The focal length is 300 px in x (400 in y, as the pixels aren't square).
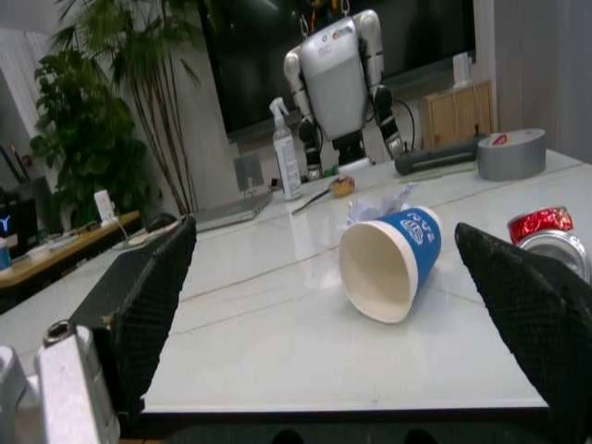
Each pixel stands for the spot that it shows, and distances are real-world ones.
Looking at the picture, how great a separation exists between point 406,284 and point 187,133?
291.7 cm

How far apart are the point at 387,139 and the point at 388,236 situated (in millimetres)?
859

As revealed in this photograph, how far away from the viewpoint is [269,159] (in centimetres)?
272.1

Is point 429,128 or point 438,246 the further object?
point 429,128

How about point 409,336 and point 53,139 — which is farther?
point 53,139

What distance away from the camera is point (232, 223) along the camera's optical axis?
835 mm

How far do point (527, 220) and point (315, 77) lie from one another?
82.5 cm

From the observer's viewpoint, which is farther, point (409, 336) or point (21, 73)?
point (21, 73)

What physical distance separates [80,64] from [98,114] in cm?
35.6

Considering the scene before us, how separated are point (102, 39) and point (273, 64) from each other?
3.943 ft

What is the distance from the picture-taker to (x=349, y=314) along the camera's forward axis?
0.344 meters

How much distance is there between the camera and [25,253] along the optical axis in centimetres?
164.8

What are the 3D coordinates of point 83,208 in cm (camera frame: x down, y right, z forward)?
(-8.5, -184.4, 258.2)

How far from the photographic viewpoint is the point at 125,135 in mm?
2730

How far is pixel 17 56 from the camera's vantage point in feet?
8.331

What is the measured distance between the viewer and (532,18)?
4.787 feet

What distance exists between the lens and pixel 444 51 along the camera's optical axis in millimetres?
2094

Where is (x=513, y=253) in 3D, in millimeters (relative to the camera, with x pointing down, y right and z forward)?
(7, 66, 89)

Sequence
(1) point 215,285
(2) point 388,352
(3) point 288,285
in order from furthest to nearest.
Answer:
(1) point 215,285
(3) point 288,285
(2) point 388,352

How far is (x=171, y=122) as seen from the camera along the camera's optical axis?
9.133ft

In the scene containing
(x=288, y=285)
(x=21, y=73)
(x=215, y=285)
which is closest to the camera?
(x=288, y=285)

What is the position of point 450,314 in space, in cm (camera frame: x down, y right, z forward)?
(7.0, 15.5, 29.6)
